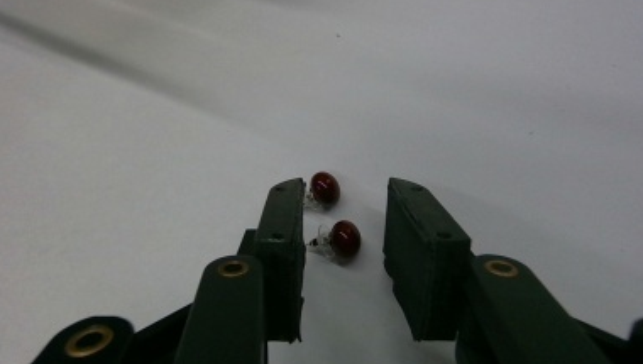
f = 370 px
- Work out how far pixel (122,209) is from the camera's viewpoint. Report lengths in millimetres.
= 132
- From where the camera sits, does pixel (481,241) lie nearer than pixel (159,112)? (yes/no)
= Yes.
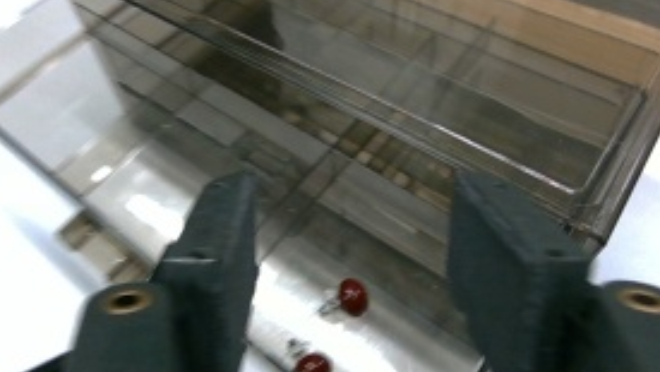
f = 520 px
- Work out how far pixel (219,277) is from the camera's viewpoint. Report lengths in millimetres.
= 72
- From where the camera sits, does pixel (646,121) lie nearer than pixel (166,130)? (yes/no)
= Yes.
